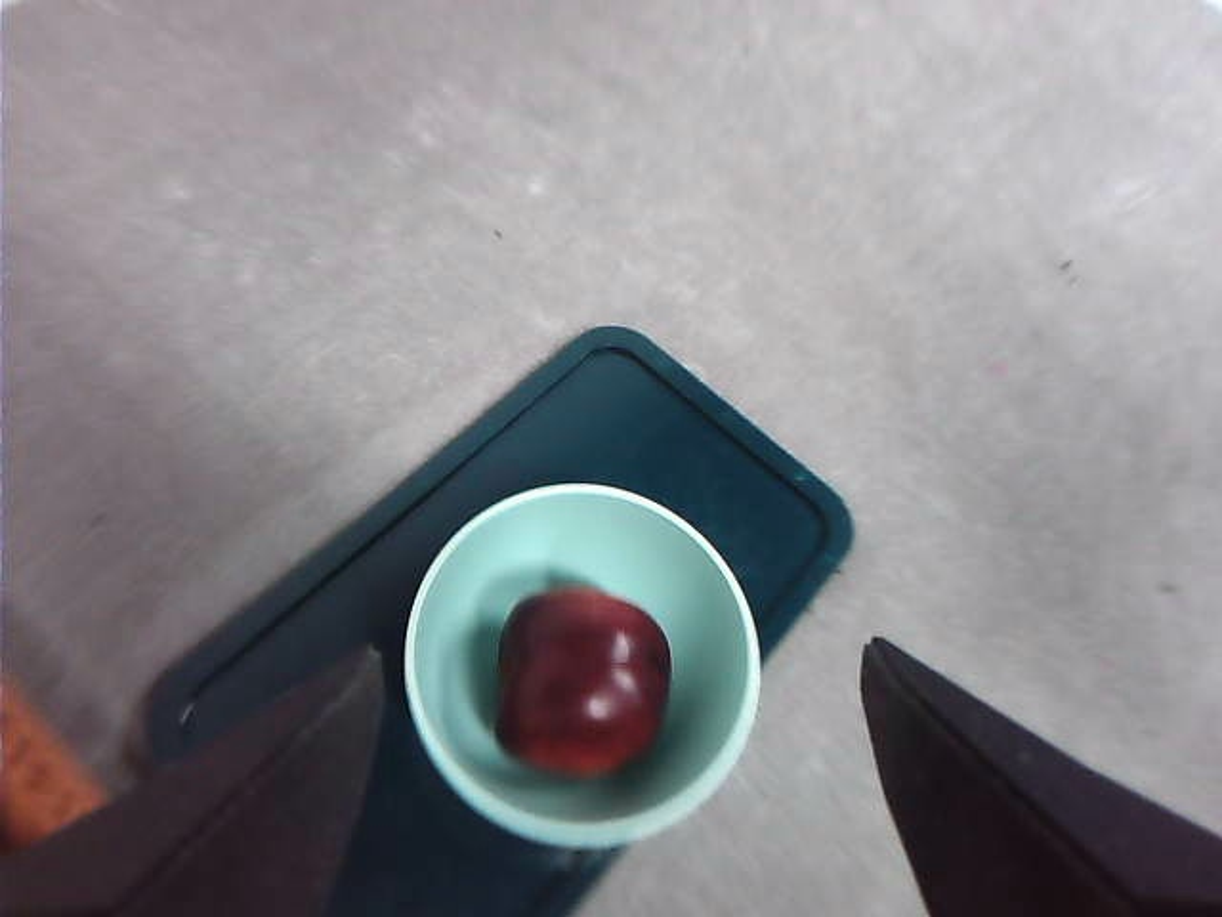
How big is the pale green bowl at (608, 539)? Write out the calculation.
True span ≈ 12.3 cm
Edge pixels: (516, 495), (647, 833)
Apparent span = √((647 − 516)² + (833 − 495)²) = 362 px
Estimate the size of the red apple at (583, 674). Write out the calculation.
True span ≈ 6.3 cm
Edge pixels: (581, 776), (586, 589)
Apparent span = √((586 − 581)² + (776 − 589)²) = 187 px
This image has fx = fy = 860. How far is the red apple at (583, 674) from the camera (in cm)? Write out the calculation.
Distance from the camera = focal length × true span / apparent span = 860 × 6.3 / 187 = 29.0 cm
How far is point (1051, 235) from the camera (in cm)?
52.0
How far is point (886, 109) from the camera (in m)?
0.549
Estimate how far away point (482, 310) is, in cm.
42.6
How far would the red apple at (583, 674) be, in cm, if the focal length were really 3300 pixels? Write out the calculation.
Distance from the camera = focal length × true span / apparent span = 3300 × 6.3 / 187 = 111.2 cm
